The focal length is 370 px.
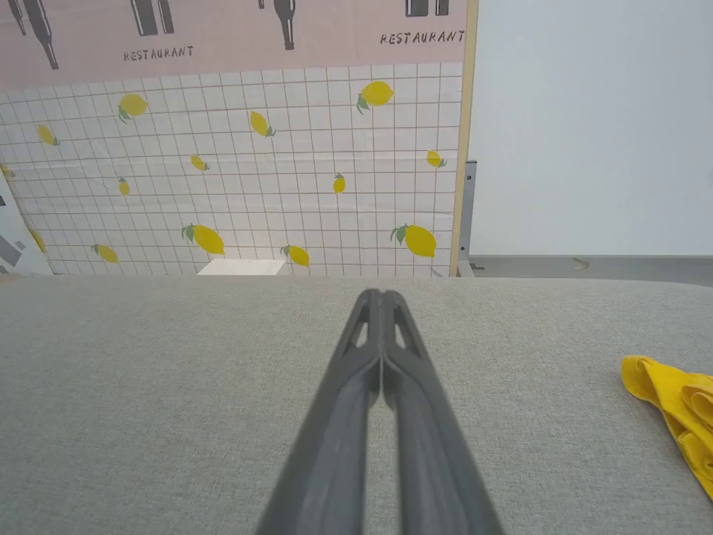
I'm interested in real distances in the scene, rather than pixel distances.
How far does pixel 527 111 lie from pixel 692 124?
0.42 meters

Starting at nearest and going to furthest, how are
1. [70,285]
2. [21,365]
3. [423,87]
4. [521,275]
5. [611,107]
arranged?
1. [21,365]
2. [70,285]
3. [423,87]
4. [611,107]
5. [521,275]

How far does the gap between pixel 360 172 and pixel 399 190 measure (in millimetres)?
107

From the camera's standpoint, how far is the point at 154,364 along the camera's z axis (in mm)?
336

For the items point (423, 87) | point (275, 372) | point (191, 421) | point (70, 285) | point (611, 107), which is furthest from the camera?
point (611, 107)

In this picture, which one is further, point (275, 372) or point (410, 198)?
point (410, 198)

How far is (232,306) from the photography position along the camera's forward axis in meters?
0.42

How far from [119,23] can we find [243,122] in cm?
34.1

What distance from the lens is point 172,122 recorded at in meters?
0.91

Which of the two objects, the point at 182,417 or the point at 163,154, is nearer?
the point at 182,417

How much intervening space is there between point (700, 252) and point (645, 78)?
547mm

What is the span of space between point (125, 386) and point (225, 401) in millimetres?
95

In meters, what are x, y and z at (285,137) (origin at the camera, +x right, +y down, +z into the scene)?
(-0.169, -0.315, 0.890)

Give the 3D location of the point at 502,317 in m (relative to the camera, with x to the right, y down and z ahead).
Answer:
(0.150, 0.051, 0.370)

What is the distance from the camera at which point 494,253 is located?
1135mm

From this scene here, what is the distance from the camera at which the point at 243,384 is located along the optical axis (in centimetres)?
30.5

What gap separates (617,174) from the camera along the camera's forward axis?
977 mm

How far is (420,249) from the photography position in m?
0.97

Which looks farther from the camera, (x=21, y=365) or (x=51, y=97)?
(x=51, y=97)

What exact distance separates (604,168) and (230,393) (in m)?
1.10

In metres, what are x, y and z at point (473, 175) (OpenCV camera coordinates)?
(0.336, -0.261, 1.036)

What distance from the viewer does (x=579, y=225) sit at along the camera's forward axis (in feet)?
3.46

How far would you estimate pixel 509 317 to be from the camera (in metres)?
0.37
